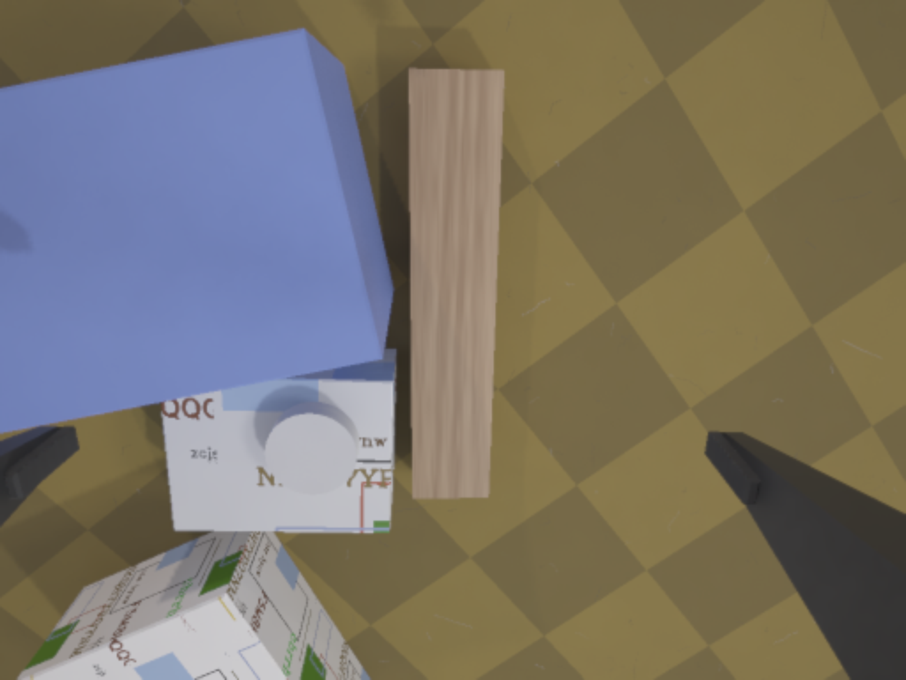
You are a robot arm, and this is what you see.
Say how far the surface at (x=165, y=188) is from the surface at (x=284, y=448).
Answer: Around 3.3 inches.
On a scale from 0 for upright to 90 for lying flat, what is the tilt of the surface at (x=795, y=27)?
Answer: Around 90 deg.
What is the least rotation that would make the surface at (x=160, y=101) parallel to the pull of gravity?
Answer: Around 90 deg.
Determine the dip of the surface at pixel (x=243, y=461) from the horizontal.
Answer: Around 0 deg.
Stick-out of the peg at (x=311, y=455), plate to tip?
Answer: Around 0.3 inches.
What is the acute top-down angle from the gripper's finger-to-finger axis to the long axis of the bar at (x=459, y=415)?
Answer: Around 90 deg.
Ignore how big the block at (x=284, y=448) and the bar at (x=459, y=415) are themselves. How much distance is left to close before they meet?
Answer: Around 0.2 inches.
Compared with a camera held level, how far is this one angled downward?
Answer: Around 71 deg.
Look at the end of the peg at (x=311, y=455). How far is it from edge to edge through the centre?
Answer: Around 1.1 inches.
